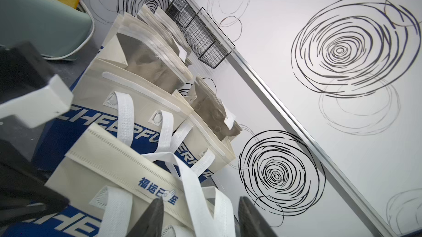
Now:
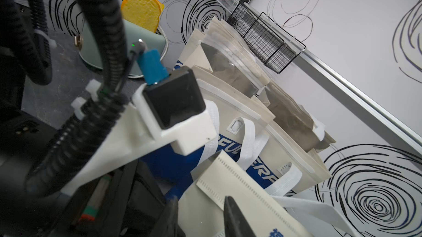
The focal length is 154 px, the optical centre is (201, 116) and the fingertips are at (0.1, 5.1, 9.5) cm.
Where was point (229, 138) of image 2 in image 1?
[152, 129]
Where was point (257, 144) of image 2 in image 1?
[179, 134]
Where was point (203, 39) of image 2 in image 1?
[120, 30]
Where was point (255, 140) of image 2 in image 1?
[177, 130]
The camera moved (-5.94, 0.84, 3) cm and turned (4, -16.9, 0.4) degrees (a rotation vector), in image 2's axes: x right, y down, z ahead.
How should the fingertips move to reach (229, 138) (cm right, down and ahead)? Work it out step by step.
Match in image 1: (152, 129)
Lens distortion: small
With the camera's turn undone = (152, 129) rotated by (-4, 16.9, -0.4) degrees = (199, 139)
Parallax in x = 199 − 229 = -30 px
Pixels from centre = 199 − 201 = -2 px
Depth = (focal length × move right − pixels from centre × move ahead) ÷ parallax = (154 × (-5.94) − (-2) × 3) ÷ (-30) = (-914.76 − (-6)) ÷ (-30) = -908.76 ÷ (-30) = 30.3 cm
Right of the camera ≈ 5.6 cm
Down from the camera ≈ 4.0 cm
Offset = (right, down, depth) − fingertips = (5.6, 4.0, 30.3) − (0.1, 5.1, 9.5) = (5.5, -1.1, 20.8) cm
Is that point where the fingertips would close? no
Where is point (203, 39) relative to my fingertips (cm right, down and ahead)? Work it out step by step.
Match in image 1: (120, 30)
Lens distortion: small
With the camera's turn undone = (120, 30) rotated by (-4, 16.9, -0.4) degrees = (173, 51)
Parallax in x = 173 − 203 = -30 px
Pixels from centre = 173 − 201 = -28 px
Depth = (focal length × move right − pixels from centre × move ahead) ÷ parallax = (154 × (-5.94) − (-28) × 3) ÷ (-30) = (-914.76 − (-84)) ÷ (-30) = -830.76 ÷ (-30) = 27.7 cm
Right of the camera ≈ 0.5 cm
Down from the camera ≈ -12.8 cm
Offset = (right, down, depth) − fingertips = (0.5, -12.8, 27.7) − (0.1, 5.1, 9.5) = (0.4, -17.9, 18.2) cm
Is that point where the fingertips would close? no
